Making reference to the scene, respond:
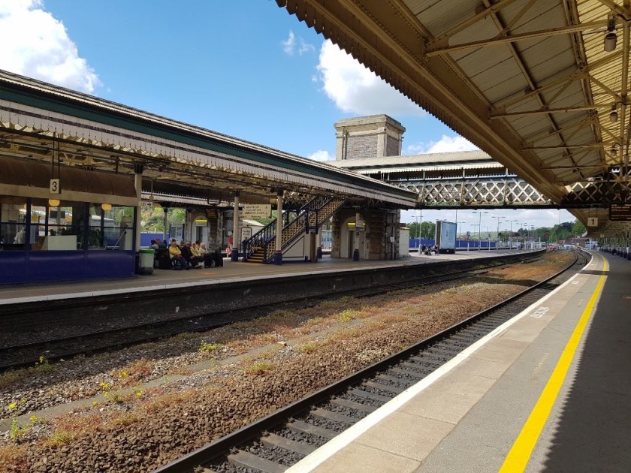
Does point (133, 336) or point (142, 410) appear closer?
point (142, 410)

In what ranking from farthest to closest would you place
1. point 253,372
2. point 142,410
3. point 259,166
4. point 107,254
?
point 259,166
point 107,254
point 253,372
point 142,410

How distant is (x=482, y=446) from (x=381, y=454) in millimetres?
1016

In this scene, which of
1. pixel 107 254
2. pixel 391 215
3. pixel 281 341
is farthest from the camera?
pixel 391 215

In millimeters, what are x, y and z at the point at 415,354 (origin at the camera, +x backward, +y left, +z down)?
(-7793, -1866, 2219)

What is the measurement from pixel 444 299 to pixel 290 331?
7580 mm

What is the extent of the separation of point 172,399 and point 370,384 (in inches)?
109

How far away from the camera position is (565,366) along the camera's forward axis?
666 cm

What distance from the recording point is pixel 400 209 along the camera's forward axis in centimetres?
3014

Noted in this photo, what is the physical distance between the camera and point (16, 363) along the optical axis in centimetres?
661

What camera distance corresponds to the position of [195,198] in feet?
89.4

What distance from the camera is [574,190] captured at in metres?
26.1

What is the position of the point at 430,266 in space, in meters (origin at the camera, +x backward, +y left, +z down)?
(-27.09, -7.52, 1.93)

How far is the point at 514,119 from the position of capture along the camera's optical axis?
1185 cm

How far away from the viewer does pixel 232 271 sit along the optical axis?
17141 mm

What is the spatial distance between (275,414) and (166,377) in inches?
95.6

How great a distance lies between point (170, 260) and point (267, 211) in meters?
5.68

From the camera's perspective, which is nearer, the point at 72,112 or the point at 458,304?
the point at 72,112

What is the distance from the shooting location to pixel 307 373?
20.6ft

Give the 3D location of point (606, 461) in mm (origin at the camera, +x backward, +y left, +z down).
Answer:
(-3756, -2631, 2033)

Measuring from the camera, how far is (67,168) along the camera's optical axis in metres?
11.6

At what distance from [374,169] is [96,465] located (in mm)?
33122

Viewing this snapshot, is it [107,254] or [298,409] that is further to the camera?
[107,254]
